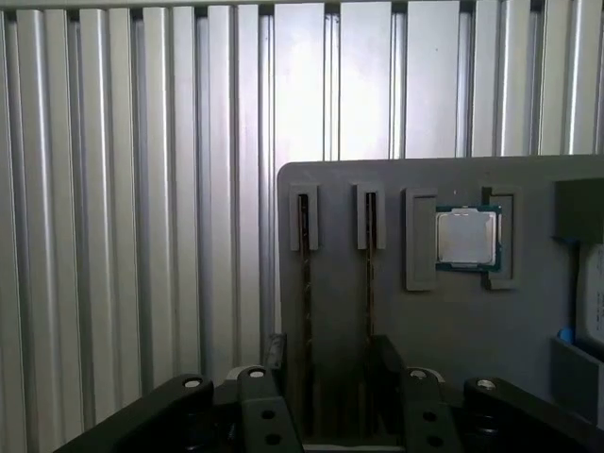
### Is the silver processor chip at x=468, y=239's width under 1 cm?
no

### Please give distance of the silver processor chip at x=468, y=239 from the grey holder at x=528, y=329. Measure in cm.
6.8 cm

